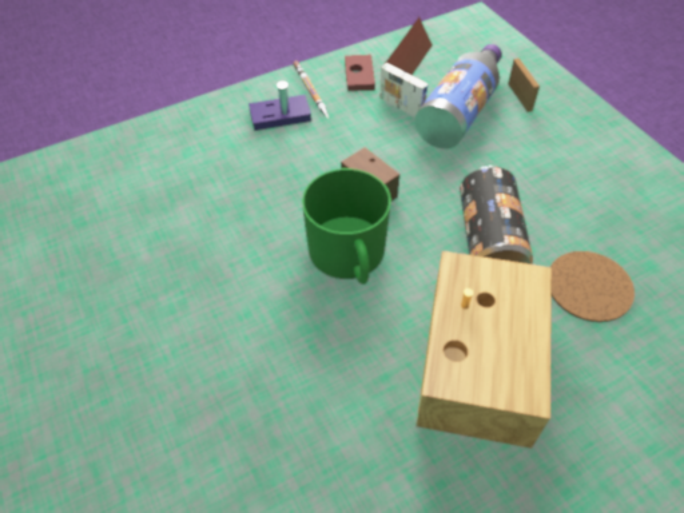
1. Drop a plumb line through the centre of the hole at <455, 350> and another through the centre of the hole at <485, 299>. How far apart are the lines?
6.6 centimetres
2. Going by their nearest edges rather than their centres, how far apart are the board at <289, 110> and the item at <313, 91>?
1.0 centimetres
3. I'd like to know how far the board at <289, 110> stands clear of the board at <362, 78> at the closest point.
6.3 centimetres
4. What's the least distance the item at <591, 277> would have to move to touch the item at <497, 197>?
3.0 centimetres
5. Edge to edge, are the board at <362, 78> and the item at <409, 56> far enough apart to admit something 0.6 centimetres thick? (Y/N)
Y
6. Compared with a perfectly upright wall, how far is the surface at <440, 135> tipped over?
0 degrees
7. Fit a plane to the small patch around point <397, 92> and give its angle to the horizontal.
90 degrees
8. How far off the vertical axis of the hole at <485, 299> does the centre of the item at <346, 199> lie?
17.9 centimetres
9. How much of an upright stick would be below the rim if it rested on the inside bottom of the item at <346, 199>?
7.8 centimetres
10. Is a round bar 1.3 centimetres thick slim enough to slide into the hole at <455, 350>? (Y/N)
Y
